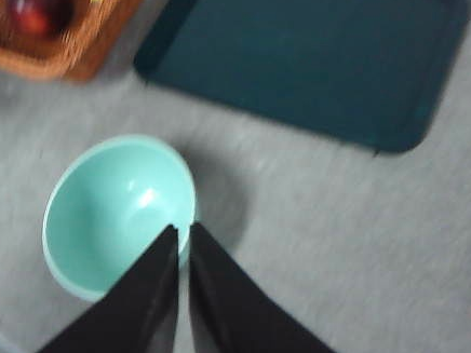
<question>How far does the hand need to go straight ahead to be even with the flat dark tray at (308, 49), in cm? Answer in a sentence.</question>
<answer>The remaining forward travel before the fingers are even with the flat dark tray at (308, 49) is 31.0 centimeters.</answer>
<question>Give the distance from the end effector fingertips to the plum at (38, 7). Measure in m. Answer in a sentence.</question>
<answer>The plum at (38, 7) is located 0.428 meters from the end effector's fingertips.</answer>
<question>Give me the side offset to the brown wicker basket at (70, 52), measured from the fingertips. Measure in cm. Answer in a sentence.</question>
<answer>The side-to-side move that centers the gripper on the brown wicker basket at (70, 52) is 10.0 centimeters to the left.</answer>
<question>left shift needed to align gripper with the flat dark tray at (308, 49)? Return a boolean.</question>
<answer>false</answer>
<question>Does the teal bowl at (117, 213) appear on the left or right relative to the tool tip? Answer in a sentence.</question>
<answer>With respect to the fingers, the teal bowl at (117, 213) is located on the left.</answer>
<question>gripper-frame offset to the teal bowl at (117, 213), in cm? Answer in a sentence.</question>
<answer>It's 5.3 centimeters to the left, 14.1 centimeters down and 24.0 centimeters forward.</answer>
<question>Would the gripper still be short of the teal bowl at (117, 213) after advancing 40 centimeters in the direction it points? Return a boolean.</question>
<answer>false</answer>
